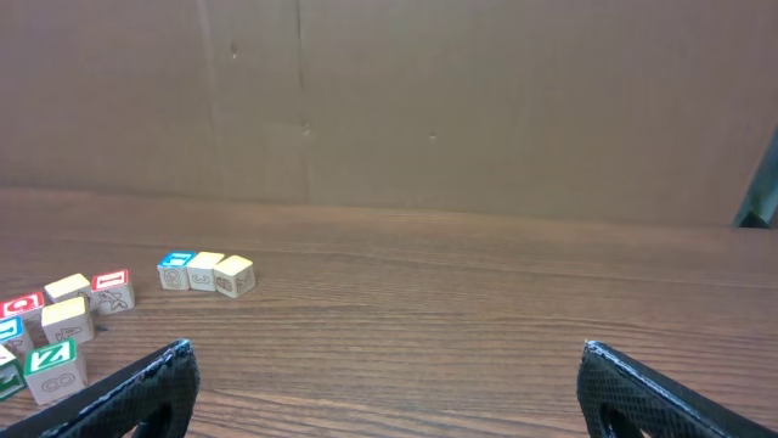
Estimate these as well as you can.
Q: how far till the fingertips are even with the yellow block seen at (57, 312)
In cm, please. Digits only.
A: 20.6
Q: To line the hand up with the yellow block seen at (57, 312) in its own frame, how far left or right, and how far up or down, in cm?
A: left by 29.2; down by 14.8
